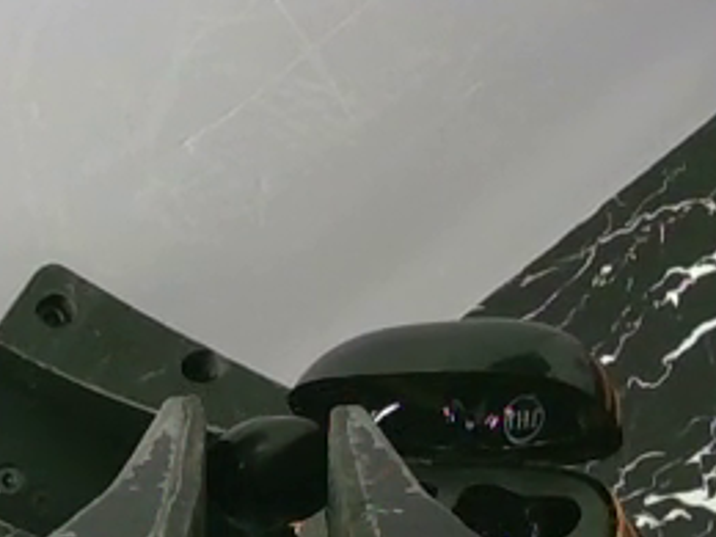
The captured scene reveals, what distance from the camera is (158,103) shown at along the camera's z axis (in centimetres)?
65.9

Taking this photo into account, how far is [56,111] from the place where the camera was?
63.3 centimetres

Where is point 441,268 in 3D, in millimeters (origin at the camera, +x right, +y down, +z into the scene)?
(60, 0, 802)

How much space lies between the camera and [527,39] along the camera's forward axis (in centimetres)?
75.5

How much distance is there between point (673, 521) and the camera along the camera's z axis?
22.90 inches

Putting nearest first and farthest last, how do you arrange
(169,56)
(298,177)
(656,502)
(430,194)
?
(656,502) → (169,56) → (298,177) → (430,194)

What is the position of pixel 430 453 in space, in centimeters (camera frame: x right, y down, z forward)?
(1.0, 2.7, 15.9)

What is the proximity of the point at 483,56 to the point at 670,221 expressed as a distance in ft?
0.56

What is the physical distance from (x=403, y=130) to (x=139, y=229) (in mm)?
192

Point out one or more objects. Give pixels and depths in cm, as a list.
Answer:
- small black earbud (274, 466): 14.6 cm

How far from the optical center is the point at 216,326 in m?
0.74

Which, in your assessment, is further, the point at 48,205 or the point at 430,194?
the point at 430,194

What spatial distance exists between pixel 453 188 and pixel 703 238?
0.564ft

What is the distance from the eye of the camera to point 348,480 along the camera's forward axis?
4.48 inches

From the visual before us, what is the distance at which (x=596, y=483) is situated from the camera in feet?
0.47

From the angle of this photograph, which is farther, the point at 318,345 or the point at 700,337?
the point at 318,345

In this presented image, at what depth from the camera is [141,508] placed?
0.10 meters
